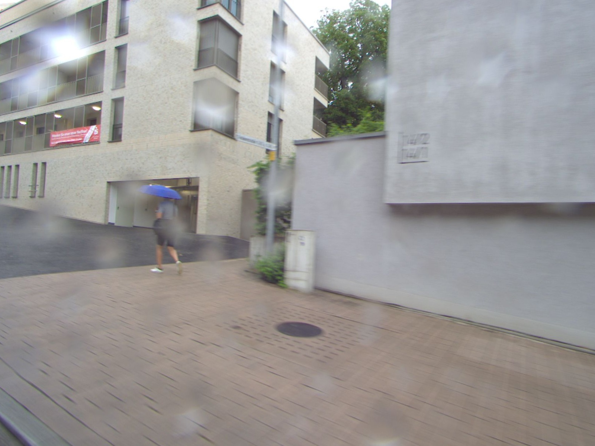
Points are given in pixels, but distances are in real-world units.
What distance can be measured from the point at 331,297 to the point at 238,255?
580cm

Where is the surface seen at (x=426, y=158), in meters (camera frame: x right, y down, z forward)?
(2.29, -1.09, 6.50)

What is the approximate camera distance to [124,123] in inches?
802

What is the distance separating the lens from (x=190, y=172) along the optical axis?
17735 millimetres

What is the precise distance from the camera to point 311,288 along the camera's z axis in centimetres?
742

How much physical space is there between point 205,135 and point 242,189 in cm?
328

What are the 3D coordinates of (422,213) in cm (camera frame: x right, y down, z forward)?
(232, -16, 677)

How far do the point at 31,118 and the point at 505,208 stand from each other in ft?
96.1

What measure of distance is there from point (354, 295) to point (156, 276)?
159 inches

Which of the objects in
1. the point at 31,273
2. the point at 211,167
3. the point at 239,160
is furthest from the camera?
the point at 239,160

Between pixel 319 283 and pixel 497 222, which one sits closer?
pixel 497 222

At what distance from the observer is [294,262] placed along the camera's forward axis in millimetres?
7484

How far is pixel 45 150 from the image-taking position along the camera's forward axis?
24.1m

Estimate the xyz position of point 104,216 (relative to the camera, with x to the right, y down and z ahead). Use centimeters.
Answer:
(-1072, -33, 2074)

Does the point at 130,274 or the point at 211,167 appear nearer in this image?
the point at 130,274

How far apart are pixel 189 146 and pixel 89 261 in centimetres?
1017

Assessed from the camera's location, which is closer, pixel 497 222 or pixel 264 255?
pixel 497 222

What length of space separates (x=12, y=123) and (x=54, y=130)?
5.36 m

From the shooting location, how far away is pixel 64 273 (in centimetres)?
711

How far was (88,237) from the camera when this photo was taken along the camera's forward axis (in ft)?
42.8

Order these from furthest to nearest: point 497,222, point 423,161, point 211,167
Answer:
1. point 211,167
2. point 423,161
3. point 497,222

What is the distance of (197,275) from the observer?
7.85 metres

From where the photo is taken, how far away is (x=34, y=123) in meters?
25.0
